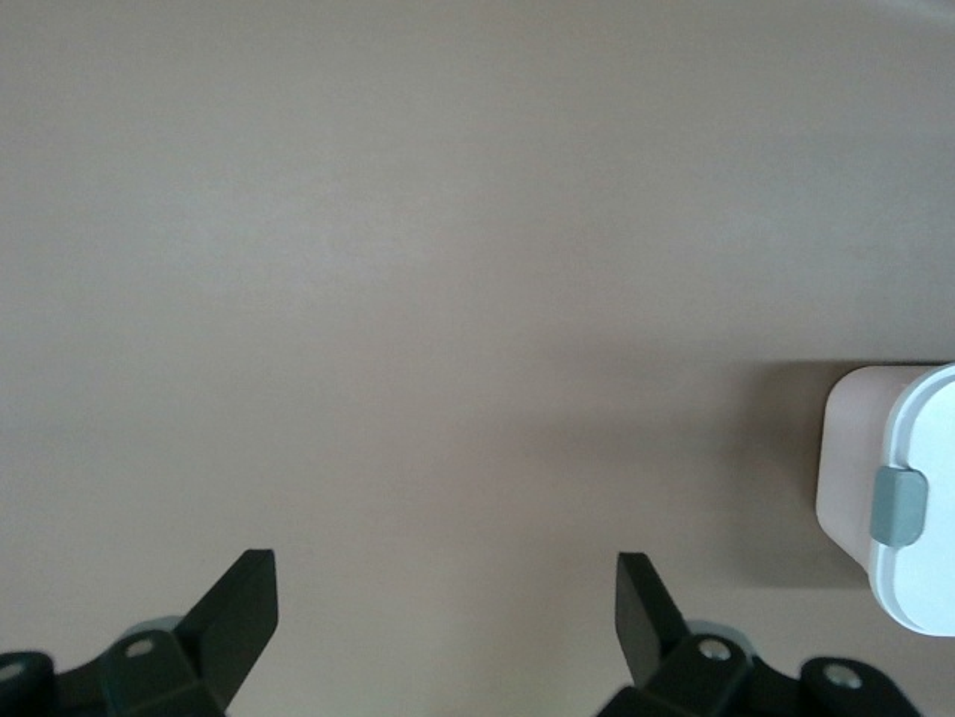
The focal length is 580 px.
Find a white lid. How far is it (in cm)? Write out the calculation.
Position in the image: (910, 568)
Edges: (911, 384), (911, 628)
Span in the image = 628 - 384 = 244 px
Real span ≈ 20.8 cm
Depth = focal length * real span / span in the image = 580 * 20.8 / 244 = 49.4 cm
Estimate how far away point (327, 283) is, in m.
0.59
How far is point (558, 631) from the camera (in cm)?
63.9
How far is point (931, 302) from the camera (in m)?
0.59
